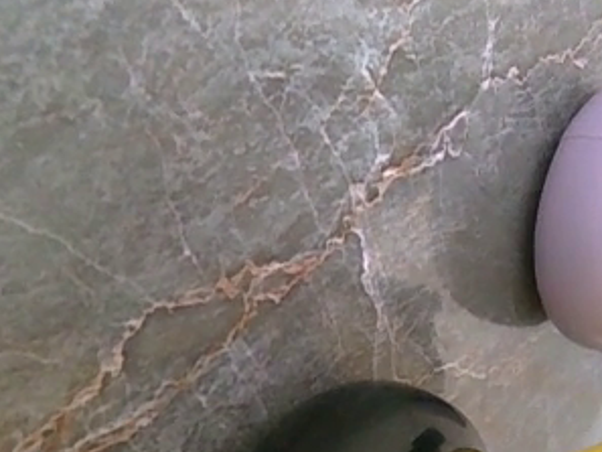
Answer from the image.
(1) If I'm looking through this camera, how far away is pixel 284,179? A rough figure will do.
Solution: 9 cm
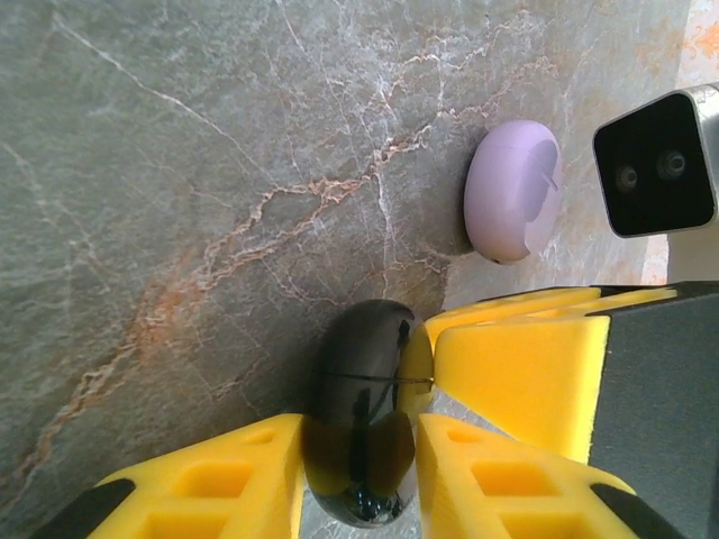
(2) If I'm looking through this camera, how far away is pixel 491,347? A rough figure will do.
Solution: 10 cm
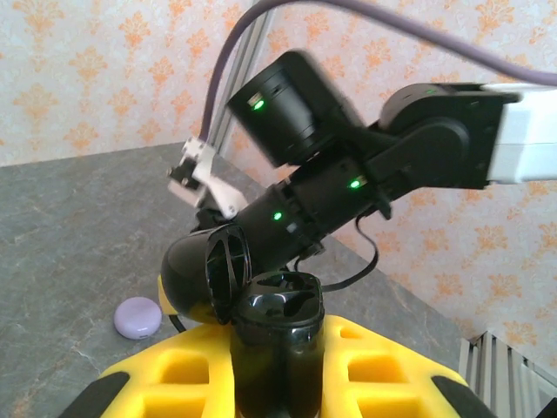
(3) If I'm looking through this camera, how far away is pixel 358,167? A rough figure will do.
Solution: 23 cm
